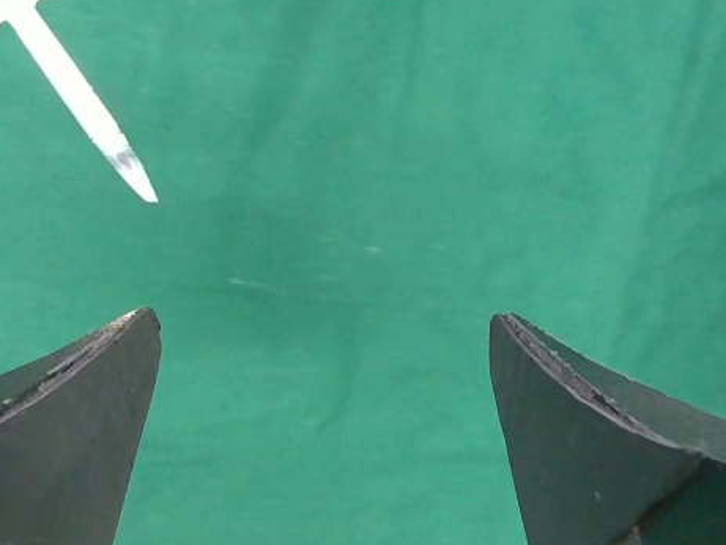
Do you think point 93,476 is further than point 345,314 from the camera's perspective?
No

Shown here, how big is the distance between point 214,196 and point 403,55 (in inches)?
4.99

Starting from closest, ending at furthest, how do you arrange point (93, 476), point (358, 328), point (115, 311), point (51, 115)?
1. point (93, 476)
2. point (51, 115)
3. point (115, 311)
4. point (358, 328)

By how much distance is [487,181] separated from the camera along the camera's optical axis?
36.3cm

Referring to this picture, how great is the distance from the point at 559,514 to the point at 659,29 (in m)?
0.35

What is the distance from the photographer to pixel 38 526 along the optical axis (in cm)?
9.1

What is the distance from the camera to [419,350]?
381 mm

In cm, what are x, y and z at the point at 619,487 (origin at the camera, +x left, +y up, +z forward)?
(-3.3, -2.8, 8.2)

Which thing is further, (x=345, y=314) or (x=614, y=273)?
(x=614, y=273)

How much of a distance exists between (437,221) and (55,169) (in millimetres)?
206

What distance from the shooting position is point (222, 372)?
35.3 cm

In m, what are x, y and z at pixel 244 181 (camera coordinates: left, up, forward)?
(0.063, 0.048, 0.328)

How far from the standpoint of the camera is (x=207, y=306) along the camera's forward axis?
13.42 inches

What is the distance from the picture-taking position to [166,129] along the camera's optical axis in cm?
31.2

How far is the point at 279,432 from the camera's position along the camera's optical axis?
1.219ft

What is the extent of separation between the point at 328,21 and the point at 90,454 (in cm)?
26.7

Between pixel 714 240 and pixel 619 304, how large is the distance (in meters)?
0.08

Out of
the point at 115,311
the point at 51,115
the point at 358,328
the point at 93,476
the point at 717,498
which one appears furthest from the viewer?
the point at 358,328

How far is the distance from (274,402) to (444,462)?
12.2 cm

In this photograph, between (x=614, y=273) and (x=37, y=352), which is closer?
(x=37, y=352)

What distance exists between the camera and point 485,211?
36.8 centimetres

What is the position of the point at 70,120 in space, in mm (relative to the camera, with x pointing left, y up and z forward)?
(145, 75, 300)

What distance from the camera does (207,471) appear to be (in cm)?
36.6
